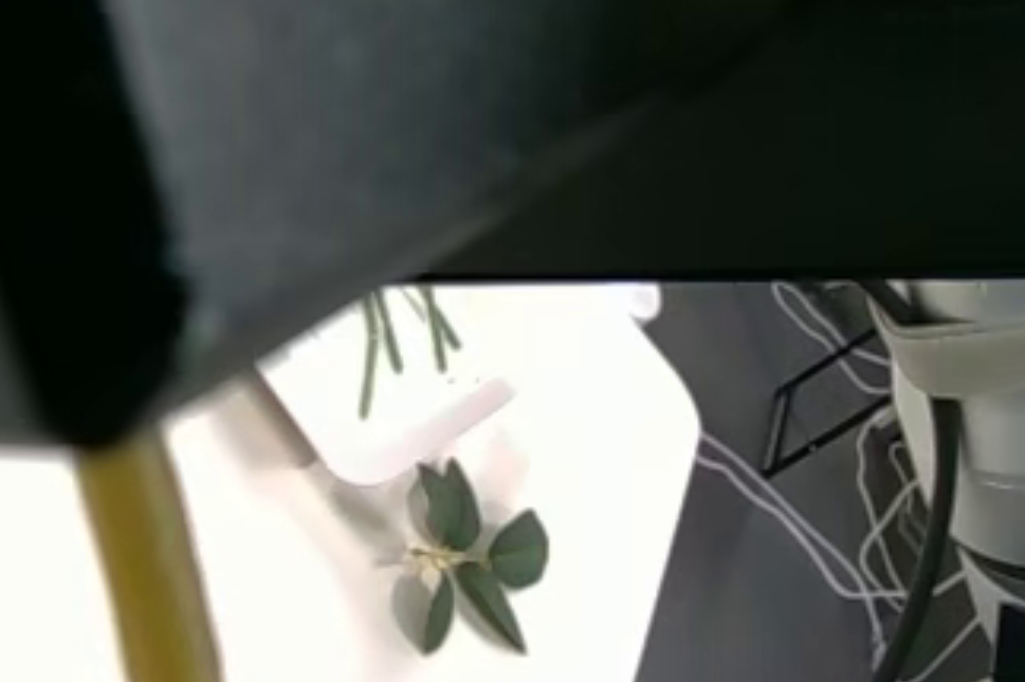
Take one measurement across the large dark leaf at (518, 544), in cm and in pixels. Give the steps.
Real span ≈ 4.1 cm
Edges: (518, 515), (518, 588)
Apparent span = 588 − 515 = 73 px
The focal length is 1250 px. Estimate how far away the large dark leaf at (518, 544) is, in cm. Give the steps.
Depth = focal length × real span ÷ apparent span = 1250 × 4.1 ÷ 73 = 70.2 cm
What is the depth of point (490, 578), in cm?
66.9
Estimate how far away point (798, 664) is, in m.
2.70
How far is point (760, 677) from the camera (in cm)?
252.8
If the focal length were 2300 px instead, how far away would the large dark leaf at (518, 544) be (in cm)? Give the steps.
Depth = focal length × real span ÷ apparent span = 2300 × 4.1 ÷ 73 = 129.2 cm
